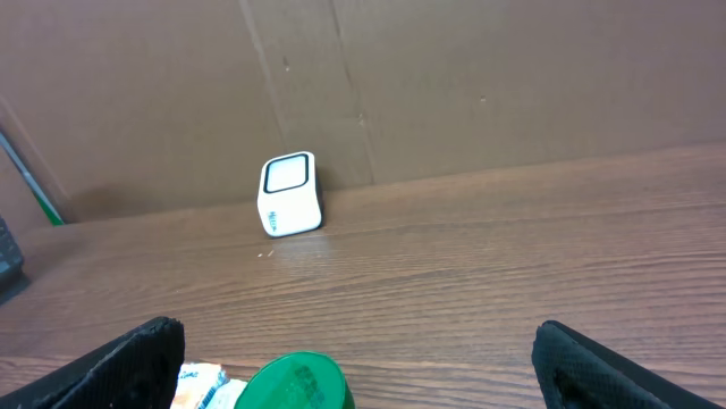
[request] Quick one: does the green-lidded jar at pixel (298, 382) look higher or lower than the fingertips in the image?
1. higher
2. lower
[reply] 2. lower
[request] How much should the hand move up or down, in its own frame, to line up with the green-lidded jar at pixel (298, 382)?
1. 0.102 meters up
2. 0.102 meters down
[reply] 2. 0.102 meters down
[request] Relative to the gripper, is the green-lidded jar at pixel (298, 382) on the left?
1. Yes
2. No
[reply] 1. Yes
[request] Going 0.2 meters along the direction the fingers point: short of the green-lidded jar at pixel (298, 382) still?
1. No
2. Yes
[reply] 1. No
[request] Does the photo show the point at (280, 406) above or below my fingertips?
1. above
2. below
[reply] 2. below
